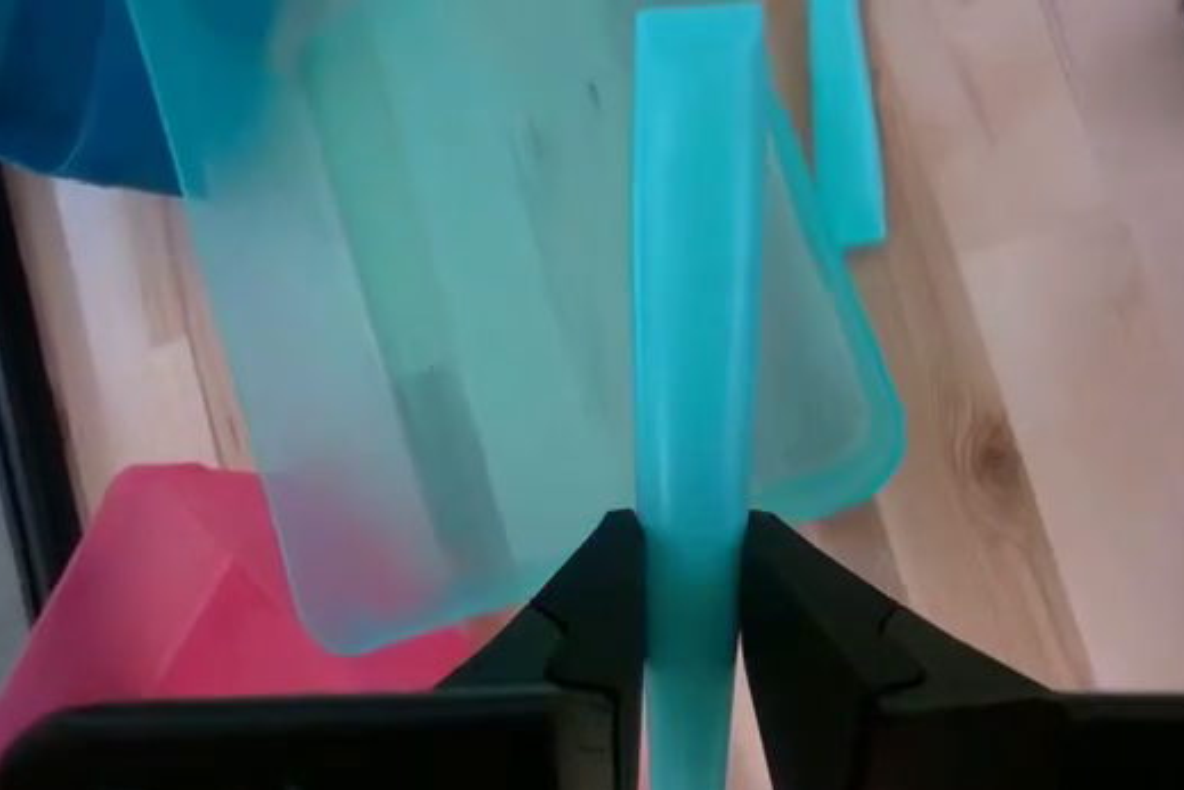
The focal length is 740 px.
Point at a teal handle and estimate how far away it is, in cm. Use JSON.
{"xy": [699, 135], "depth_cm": 9.1}
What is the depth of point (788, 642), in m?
0.077
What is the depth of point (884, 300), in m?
0.231
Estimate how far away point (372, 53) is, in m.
0.293
